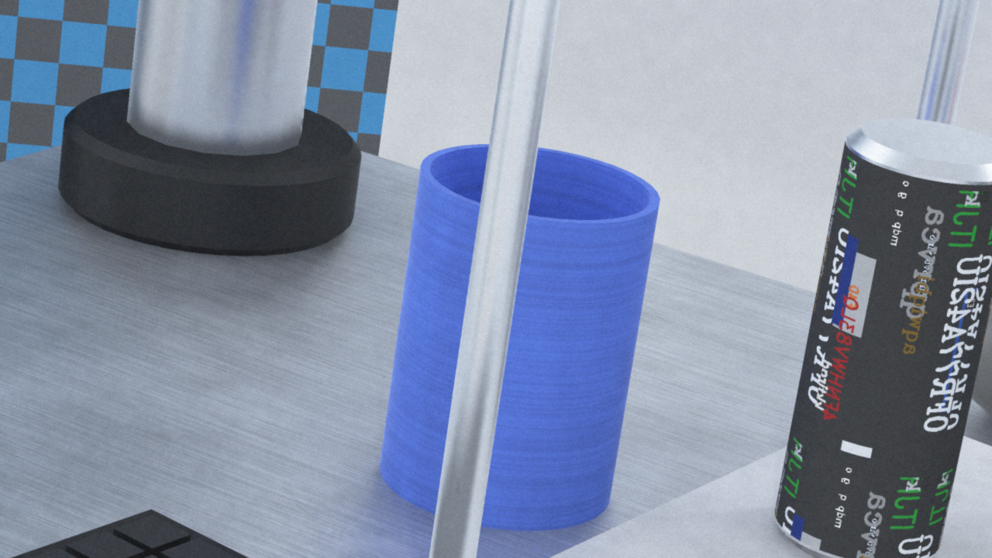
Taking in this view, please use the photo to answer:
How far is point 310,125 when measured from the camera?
115.3cm

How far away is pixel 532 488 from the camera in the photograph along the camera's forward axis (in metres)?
0.88

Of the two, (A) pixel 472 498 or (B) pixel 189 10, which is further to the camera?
(B) pixel 189 10

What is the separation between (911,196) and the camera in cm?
80.8

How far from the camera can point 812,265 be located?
1.35m

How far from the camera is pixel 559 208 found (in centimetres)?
92.2

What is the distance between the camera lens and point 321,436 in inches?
36.70

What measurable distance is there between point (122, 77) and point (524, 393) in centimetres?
224.1

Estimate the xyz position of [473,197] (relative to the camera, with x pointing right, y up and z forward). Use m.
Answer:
(-0.008, 0.027, 0.916)

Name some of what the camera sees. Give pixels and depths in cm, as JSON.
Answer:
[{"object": "can", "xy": [891, 343], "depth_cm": 82.3}]

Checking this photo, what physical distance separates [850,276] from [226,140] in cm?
35.0

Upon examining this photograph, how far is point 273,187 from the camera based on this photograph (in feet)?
3.55

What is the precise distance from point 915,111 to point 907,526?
1.619 feet

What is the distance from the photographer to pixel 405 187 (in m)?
1.21

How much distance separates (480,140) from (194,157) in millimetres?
362

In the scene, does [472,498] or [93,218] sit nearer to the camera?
[472,498]

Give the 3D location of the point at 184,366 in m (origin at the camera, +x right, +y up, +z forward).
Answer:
(-0.111, -0.031, 0.974)

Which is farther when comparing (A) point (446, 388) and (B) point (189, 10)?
(B) point (189, 10)
